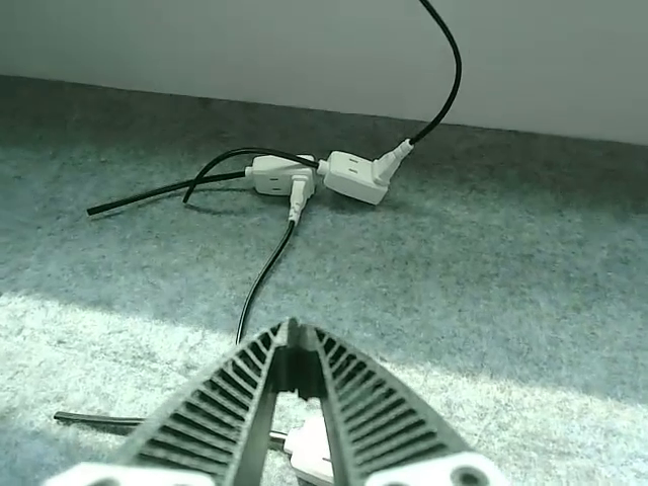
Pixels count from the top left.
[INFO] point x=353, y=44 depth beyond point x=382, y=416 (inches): 16
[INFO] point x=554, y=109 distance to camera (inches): 20
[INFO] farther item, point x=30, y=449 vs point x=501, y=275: point x=501, y=275
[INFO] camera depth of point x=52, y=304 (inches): 14
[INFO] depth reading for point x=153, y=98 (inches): 21
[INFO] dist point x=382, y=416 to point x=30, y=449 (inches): 12
